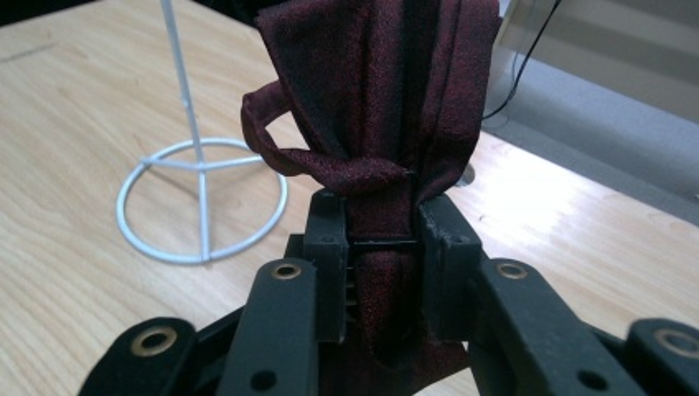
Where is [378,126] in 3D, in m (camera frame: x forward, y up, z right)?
(0.090, 0.018, 0.007)

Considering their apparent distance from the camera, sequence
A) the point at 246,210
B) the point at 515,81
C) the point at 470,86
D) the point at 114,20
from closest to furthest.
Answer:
the point at 470,86 → the point at 246,210 → the point at 114,20 → the point at 515,81

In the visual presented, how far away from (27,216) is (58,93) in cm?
16.8

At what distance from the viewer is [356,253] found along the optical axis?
0.092 metres

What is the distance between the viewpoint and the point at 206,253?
264 millimetres

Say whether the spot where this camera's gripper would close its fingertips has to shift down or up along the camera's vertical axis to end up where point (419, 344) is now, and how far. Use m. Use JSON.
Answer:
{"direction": "down", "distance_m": 0.032}

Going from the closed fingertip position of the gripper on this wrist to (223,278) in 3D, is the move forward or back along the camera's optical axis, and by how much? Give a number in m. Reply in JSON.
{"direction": "forward", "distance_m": 0.145}

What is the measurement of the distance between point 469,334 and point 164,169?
0.312m

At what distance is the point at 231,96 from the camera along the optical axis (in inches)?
15.76

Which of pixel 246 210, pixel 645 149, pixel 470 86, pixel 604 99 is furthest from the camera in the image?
pixel 604 99

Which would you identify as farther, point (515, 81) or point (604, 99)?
point (604, 99)

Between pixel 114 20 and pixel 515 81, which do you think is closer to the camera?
pixel 114 20

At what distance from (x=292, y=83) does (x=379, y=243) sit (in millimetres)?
46

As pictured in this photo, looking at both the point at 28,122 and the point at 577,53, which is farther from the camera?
the point at 577,53

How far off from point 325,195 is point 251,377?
0.207 ft

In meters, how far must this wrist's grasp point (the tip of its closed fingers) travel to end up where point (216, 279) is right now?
0.185

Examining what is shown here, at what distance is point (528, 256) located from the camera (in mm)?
300

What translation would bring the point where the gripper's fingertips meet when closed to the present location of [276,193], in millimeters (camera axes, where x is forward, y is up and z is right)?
(202, 10, -72)

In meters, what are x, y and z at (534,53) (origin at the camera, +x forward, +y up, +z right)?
(1.253, 0.506, 0.655)

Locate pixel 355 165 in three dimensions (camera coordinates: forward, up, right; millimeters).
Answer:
(90, 8, 2)

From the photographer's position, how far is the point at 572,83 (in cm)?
178.7

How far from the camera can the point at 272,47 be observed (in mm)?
86

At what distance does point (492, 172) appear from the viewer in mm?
367

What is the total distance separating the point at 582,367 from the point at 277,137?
342 mm

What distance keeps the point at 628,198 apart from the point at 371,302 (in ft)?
1.277

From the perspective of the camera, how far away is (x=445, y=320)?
81mm

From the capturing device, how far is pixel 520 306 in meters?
0.062
